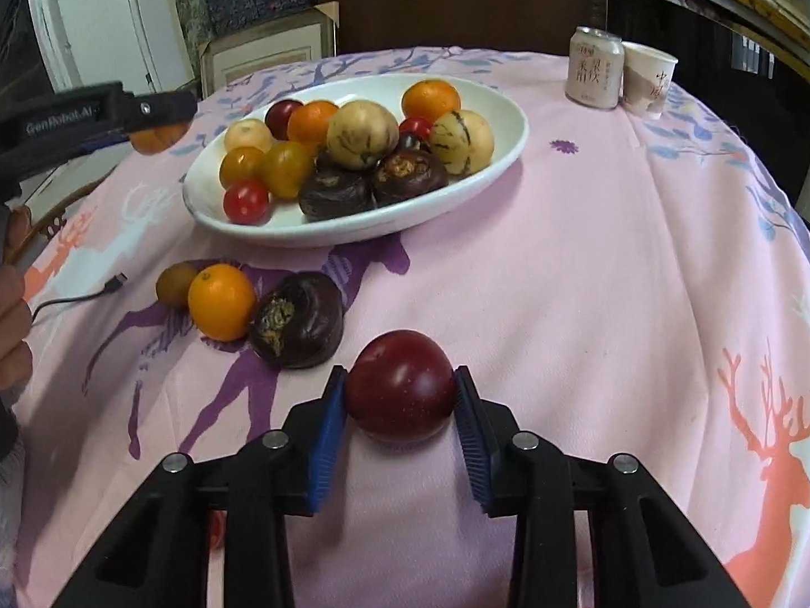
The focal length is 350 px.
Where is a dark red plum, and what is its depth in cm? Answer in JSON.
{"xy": [400, 391], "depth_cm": 10.3}
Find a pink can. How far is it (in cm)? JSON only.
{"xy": [594, 67], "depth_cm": 26.8}
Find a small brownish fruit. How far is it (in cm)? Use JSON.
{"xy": [176, 285], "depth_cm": 16.5}
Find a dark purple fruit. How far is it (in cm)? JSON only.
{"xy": [296, 321], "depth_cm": 13.9}
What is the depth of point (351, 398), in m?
0.109
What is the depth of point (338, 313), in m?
0.147
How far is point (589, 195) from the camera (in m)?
0.204
